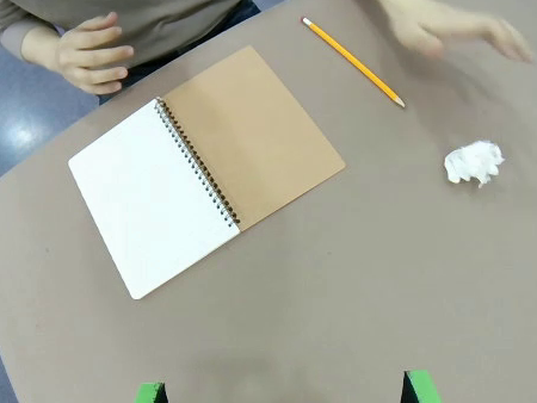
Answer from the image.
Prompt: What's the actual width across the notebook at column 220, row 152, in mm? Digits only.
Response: 280

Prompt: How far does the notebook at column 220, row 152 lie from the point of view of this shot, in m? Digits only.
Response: 0.490

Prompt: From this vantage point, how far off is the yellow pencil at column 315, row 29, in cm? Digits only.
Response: 49.6

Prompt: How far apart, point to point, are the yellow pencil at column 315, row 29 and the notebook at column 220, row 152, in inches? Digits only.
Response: 8.0

